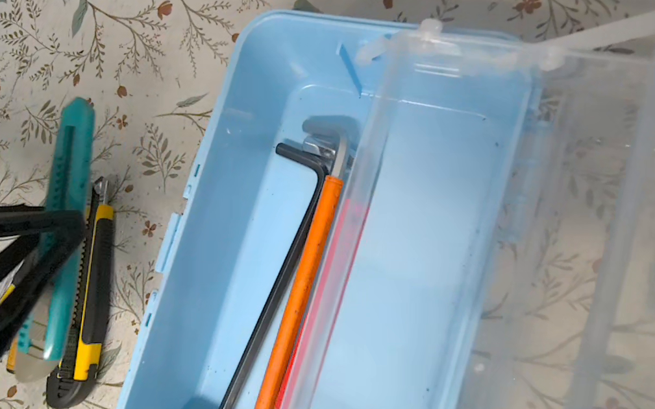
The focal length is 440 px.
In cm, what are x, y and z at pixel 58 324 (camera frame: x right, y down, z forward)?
(-16.3, 6.8, 24.8)

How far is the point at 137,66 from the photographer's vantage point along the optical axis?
0.356m

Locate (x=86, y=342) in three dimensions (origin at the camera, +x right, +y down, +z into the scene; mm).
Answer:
(-175, 94, 298)

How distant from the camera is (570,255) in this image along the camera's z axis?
0.246 metres

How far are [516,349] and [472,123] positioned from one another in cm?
12.1

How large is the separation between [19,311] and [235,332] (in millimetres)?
128

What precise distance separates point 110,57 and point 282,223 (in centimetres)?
22.2

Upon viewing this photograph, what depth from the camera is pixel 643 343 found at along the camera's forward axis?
0.757 feet

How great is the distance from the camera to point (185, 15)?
0.351 meters

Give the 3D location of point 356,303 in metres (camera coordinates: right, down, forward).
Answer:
(0.016, 0.057, 0.269)

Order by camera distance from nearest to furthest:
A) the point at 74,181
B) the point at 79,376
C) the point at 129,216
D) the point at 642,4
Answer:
the point at 74,181
the point at 642,4
the point at 79,376
the point at 129,216

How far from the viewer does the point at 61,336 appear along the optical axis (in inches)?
9.97

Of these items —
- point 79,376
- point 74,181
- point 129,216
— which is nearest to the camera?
point 74,181

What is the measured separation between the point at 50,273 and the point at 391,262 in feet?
0.623

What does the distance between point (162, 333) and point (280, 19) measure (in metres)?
0.175

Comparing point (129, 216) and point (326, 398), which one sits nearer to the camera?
point (326, 398)

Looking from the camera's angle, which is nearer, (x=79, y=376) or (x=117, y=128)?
(x=79, y=376)

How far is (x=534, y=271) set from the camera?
0.815ft

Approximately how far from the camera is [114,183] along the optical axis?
1.114ft

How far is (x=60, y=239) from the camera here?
225mm

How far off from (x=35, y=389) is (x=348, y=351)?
0.256m

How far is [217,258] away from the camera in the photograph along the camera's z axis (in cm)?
27.0

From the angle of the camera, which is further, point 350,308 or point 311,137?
point 311,137
